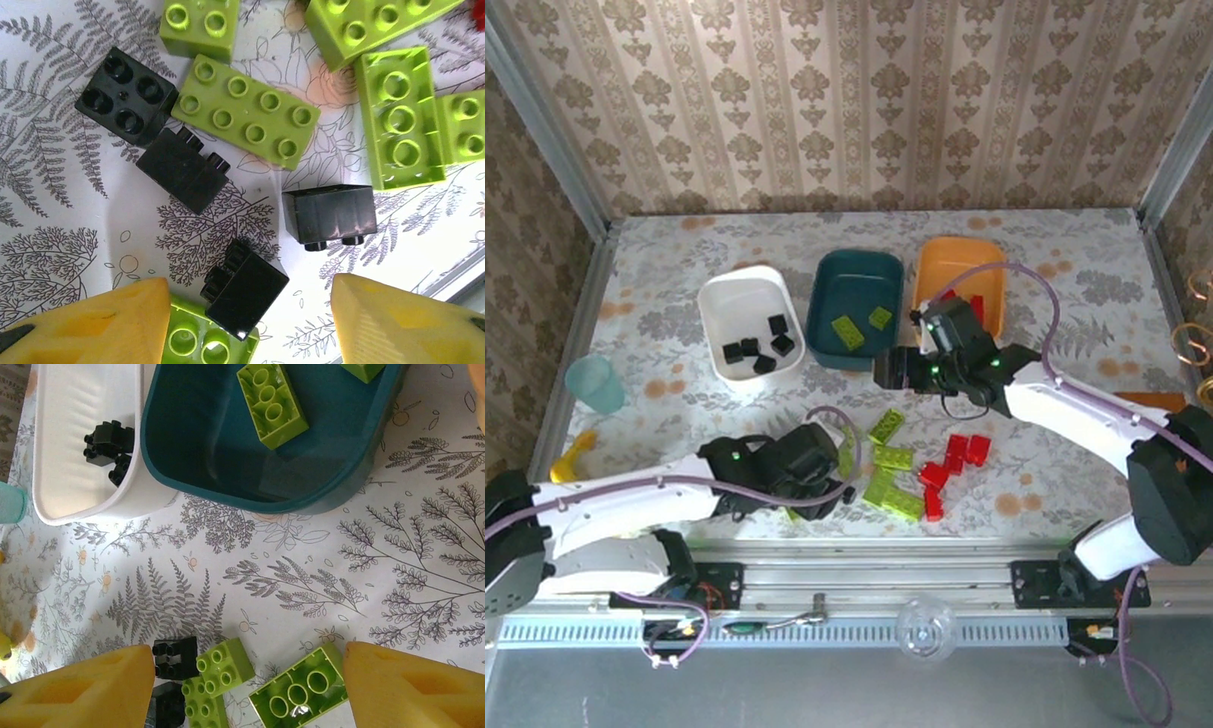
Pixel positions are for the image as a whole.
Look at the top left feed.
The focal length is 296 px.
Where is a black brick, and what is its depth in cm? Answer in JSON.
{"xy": [244, 289], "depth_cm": 11.5}
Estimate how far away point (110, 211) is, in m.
0.144
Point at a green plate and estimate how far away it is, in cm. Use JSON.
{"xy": [245, 121], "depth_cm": 13.6}
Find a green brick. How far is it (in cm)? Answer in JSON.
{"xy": [208, 341], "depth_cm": 13.3}
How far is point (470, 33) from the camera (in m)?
0.149
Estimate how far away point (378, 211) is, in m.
0.148
